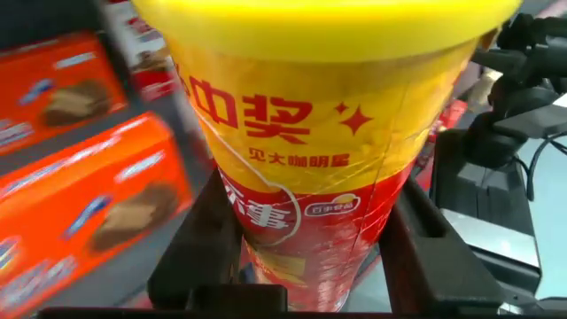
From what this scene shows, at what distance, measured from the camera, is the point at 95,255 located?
26.1 cm
